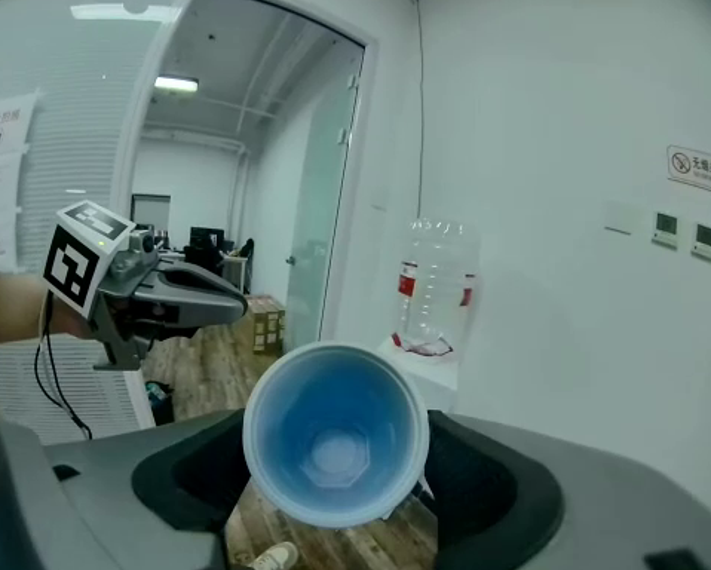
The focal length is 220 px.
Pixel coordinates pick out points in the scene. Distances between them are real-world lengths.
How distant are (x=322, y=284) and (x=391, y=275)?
358 millimetres

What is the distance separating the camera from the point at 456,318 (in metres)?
0.71

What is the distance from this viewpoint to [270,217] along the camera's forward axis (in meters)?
2.72

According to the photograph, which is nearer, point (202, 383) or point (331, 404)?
point (331, 404)

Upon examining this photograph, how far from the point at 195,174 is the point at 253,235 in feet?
5.21

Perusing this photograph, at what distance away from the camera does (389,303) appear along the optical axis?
3.818ft

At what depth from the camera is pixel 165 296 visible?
15.8 centimetres

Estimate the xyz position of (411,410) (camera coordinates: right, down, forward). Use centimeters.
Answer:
(2.3, 4.8, 7.8)

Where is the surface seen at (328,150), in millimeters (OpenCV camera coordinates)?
(-142, -775, 1192)

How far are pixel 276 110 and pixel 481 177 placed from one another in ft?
11.61

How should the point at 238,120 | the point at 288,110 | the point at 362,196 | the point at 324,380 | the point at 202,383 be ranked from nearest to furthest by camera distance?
the point at 324,380 < the point at 362,196 < the point at 202,383 < the point at 288,110 < the point at 238,120

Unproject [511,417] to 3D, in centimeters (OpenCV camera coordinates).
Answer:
(57.6, 46.7, 65.3)

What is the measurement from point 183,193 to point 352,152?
3753mm

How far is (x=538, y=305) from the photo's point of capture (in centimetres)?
64.3

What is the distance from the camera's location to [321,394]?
0.10 meters

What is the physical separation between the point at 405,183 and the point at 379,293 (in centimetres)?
59.0

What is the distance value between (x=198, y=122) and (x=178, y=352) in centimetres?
371.8

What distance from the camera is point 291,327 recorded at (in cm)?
176.5

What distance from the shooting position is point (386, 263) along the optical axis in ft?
3.90

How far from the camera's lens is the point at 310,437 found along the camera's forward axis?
9.1 cm

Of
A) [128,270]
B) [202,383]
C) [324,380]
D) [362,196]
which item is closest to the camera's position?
[324,380]

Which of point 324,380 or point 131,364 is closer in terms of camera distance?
point 324,380

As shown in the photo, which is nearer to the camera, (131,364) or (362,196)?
(131,364)
